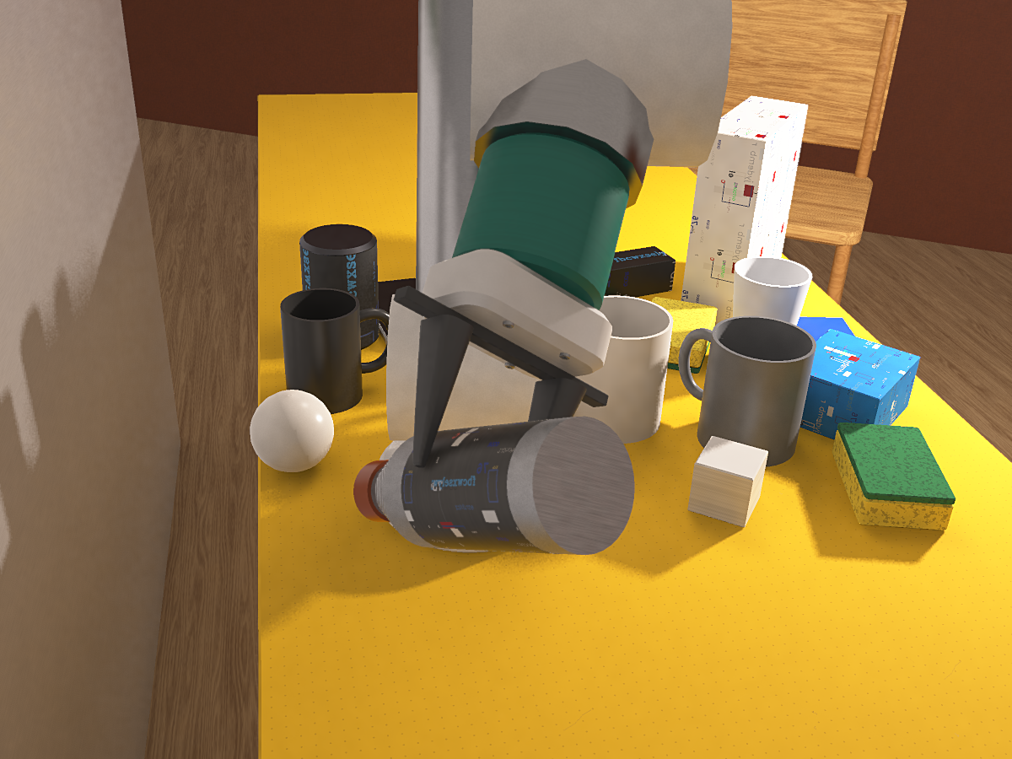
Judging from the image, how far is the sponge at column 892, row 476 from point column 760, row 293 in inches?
Estimated: 9.1 inches.
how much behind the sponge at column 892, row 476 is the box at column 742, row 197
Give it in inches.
About 8.8 inches.
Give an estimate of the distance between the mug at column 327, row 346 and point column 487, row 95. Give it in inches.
Roughly 18.1 inches in a straight line.
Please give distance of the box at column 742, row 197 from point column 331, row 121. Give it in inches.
Close to 35.7 inches.
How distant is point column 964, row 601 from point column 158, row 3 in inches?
155.3 inches or so.
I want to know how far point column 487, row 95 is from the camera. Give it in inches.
Approximately 19.1 inches.
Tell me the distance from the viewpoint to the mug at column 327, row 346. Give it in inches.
It's roughly 35.8 inches from the lens.
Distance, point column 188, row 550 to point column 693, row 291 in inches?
~45.7 inches
